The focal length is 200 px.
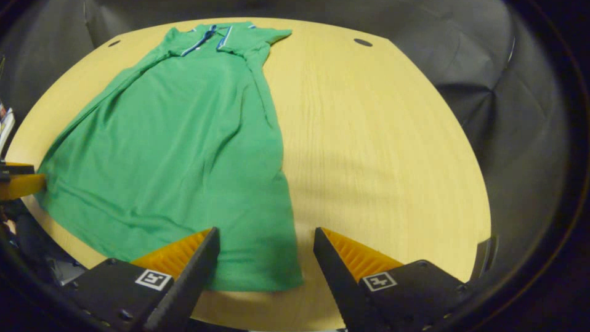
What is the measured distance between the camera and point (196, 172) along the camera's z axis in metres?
0.164

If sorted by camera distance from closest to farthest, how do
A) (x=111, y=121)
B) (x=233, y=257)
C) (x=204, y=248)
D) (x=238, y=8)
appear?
(x=204, y=248) → (x=233, y=257) → (x=111, y=121) → (x=238, y=8)

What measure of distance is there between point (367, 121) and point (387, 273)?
0.211 m

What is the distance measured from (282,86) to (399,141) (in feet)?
0.591

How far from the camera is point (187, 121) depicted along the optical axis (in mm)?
190

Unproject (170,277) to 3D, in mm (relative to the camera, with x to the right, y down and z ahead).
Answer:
(-56, 63, 65)

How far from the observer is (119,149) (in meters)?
0.153

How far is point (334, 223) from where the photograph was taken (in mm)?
168

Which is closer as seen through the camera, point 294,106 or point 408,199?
point 408,199

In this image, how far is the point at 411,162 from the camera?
218 millimetres

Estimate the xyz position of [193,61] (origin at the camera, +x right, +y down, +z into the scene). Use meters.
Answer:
(-0.167, -0.200, 0.256)

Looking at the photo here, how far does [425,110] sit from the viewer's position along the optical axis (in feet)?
0.930

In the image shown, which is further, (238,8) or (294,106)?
(238,8)

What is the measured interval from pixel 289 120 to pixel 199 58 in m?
0.219

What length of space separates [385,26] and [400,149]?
22.99 inches

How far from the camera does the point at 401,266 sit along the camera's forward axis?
0.266 feet

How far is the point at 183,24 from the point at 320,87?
0.595 meters

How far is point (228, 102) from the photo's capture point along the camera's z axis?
21.2 centimetres

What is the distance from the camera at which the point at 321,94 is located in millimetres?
255

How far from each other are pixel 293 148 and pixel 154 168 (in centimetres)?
14.4

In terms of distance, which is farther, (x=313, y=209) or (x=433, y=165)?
(x=433, y=165)

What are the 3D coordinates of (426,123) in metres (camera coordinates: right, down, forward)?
(0.220, -0.071, 0.264)

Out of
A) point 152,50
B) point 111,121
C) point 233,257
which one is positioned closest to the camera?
point 233,257
